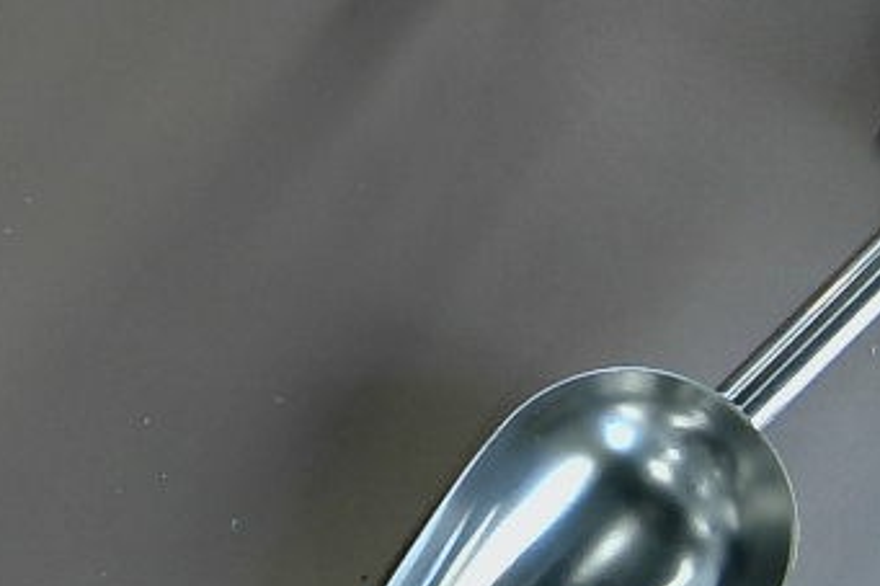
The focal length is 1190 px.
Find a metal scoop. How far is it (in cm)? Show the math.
Location: (607, 551)
Edges: (579, 376), (783, 581)
Size in the image = sqrt((783 - 579)^2 + (581 - 376)^2) = 289 px
True size ≈ 8.5 cm
Depth = focal length * true size / size in the image = 1190 * 8.5 / 289 = 35.0 cm
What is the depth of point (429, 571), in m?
0.368
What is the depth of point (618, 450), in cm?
36.8
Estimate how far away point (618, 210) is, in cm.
40.8
